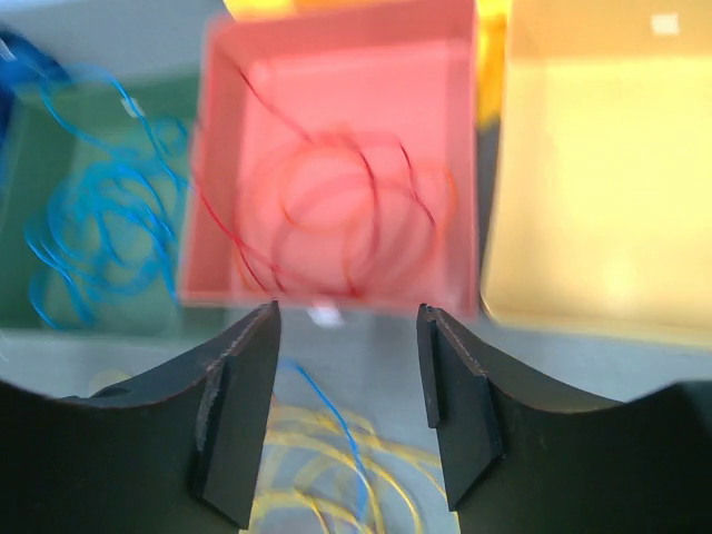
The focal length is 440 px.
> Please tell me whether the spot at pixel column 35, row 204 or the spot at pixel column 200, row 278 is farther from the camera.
spot at pixel column 35, row 204
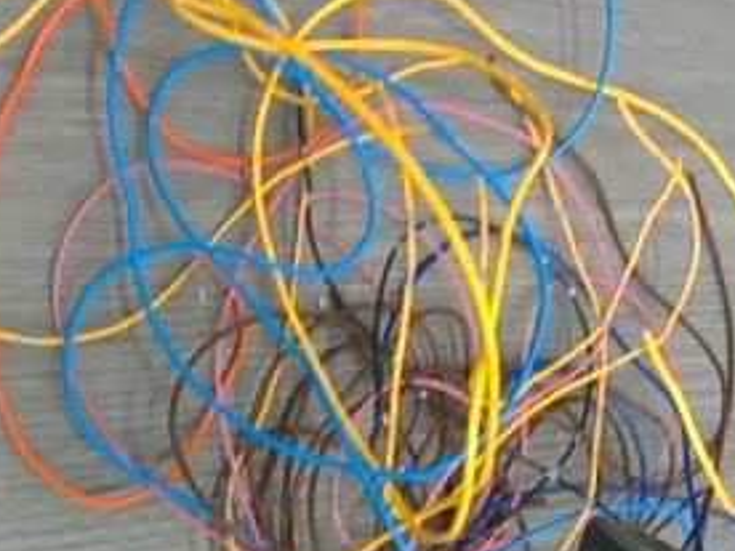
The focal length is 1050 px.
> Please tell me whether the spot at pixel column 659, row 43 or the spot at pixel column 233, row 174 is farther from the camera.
spot at pixel column 659, row 43
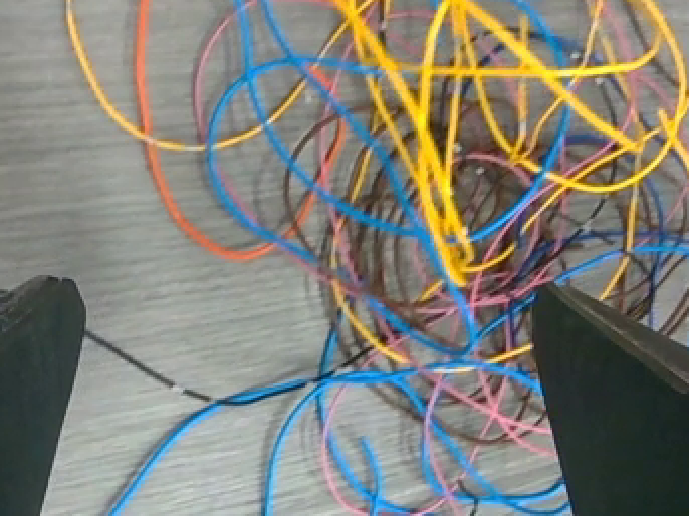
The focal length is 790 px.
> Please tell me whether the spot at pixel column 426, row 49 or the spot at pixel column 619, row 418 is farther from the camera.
spot at pixel column 426, row 49
